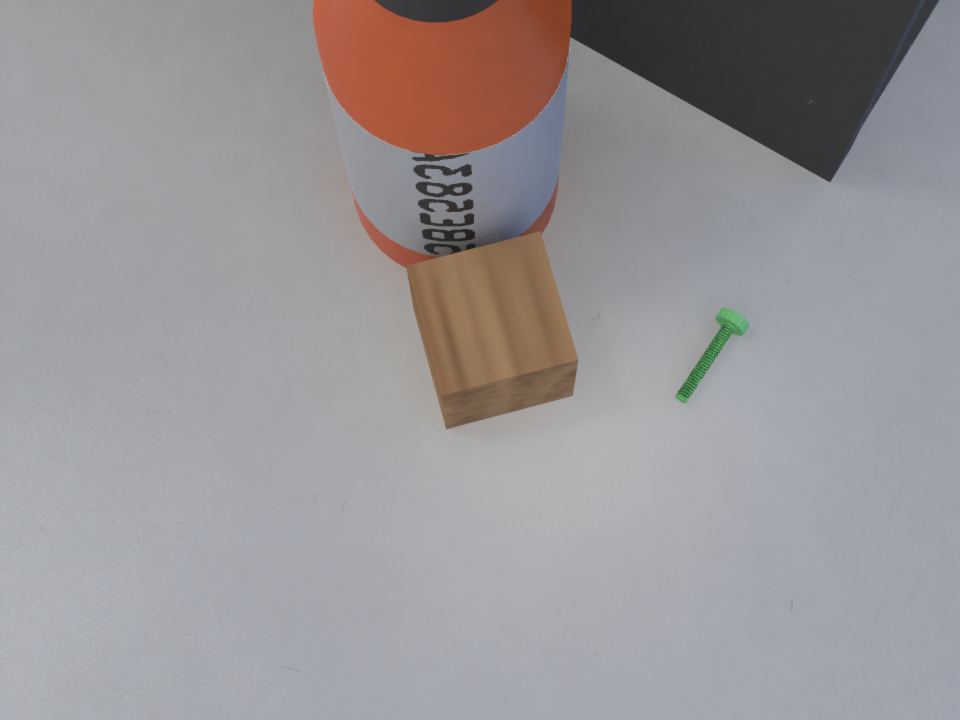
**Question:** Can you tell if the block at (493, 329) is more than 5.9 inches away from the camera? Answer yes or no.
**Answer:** yes

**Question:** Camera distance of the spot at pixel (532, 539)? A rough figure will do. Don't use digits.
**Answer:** fourteen inches

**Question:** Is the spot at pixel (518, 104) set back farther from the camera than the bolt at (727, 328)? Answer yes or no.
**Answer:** no

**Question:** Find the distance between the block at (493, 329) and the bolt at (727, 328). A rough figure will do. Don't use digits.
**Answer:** two inches

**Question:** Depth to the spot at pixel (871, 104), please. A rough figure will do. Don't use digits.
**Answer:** fourteen inches

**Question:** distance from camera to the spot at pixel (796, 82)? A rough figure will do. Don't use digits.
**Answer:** fourteen inches

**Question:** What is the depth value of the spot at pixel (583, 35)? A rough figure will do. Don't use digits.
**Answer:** fifteen inches

